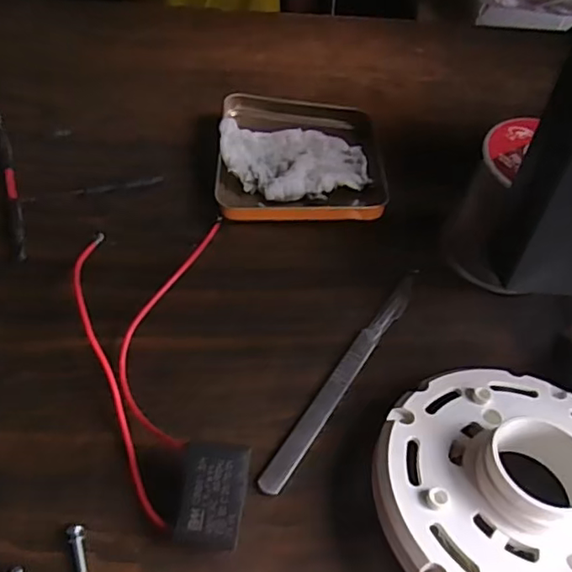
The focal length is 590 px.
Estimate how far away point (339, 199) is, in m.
0.344
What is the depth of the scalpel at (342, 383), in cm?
27.3
